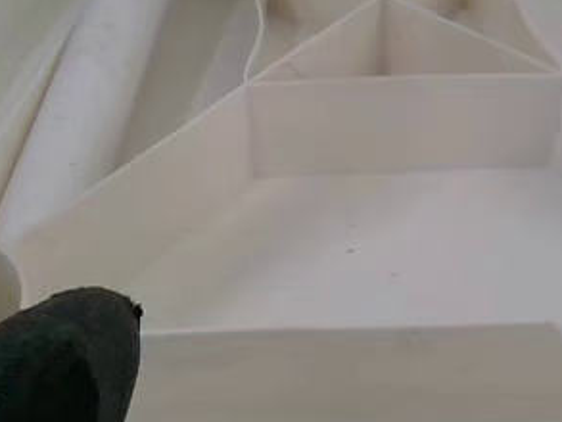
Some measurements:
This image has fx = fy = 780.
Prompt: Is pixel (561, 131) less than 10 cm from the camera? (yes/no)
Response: no

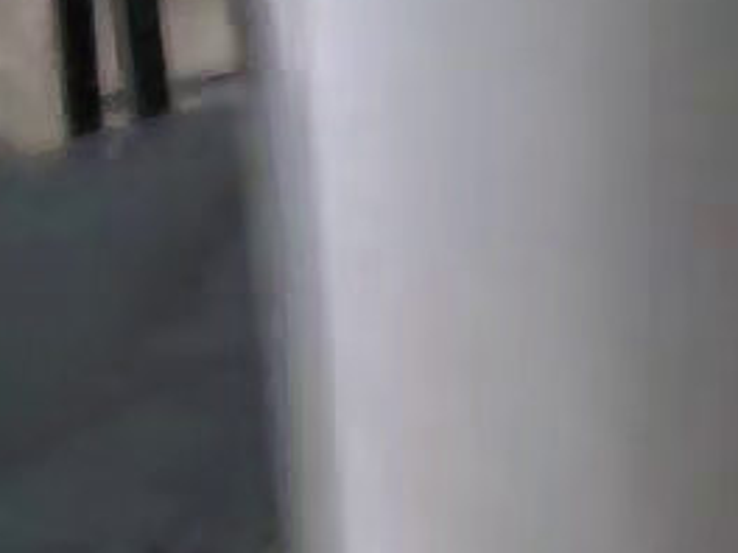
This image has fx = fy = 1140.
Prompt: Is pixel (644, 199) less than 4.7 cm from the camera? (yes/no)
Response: no

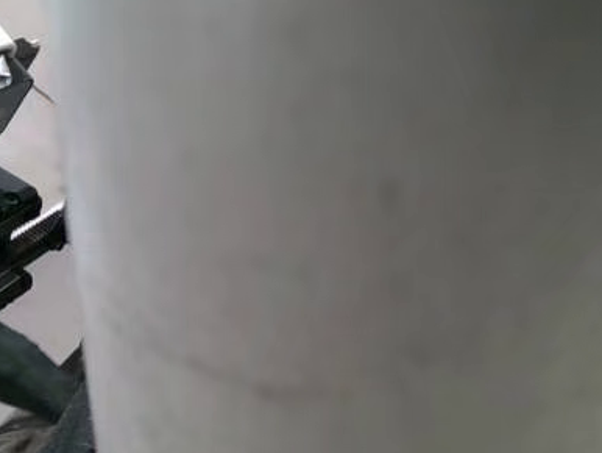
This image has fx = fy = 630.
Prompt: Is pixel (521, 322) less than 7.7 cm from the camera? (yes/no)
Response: yes

